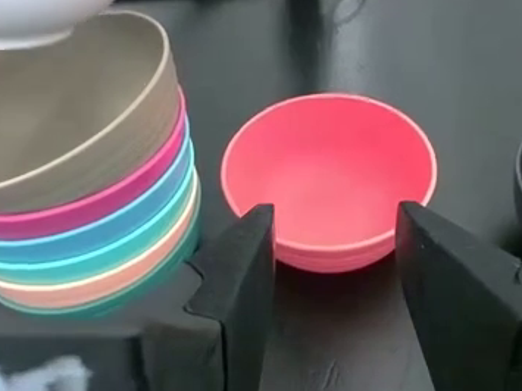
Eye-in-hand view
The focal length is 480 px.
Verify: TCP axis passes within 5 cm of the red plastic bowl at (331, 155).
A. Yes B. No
B
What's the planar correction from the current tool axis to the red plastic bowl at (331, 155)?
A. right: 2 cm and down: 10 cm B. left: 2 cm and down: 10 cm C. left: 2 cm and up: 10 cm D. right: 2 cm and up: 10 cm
A
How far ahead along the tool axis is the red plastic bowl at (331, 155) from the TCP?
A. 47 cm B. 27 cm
B
